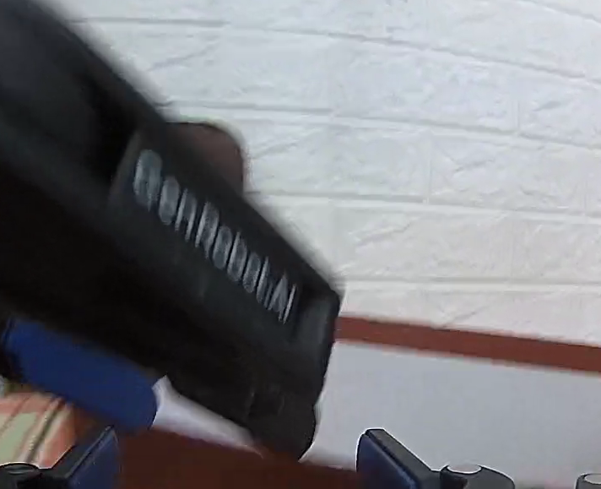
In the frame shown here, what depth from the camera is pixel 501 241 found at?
58.4 centimetres

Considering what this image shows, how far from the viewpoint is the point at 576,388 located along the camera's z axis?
0.964 ft

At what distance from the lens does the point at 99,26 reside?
483 mm

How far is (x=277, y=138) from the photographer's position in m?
0.524

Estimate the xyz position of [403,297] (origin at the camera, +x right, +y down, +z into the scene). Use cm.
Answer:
(9.3, 4.7, 56.0)

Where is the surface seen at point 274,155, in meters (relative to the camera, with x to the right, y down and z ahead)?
(-0.021, -0.074, 0.524)

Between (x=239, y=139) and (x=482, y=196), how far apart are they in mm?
233

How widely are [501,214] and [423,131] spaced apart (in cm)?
11.2

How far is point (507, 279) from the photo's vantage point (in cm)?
58.8

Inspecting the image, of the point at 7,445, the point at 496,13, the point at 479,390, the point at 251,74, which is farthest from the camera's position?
the point at 496,13

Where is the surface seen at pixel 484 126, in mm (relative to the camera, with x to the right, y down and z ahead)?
(175, -113, 573)

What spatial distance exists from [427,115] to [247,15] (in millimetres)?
183

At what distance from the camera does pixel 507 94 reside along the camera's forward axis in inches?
22.74

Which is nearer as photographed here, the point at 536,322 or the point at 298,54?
the point at 298,54

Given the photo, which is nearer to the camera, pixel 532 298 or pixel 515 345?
pixel 515 345

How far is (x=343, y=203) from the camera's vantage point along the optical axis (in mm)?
542

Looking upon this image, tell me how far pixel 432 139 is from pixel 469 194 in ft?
0.205

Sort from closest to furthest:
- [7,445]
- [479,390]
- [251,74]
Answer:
[479,390]
[7,445]
[251,74]

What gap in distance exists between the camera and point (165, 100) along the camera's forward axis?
1.639ft

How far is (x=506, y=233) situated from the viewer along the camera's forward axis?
585mm

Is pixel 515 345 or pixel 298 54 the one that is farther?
pixel 298 54

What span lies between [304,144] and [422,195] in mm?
118

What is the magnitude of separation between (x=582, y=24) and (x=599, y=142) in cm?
12.7
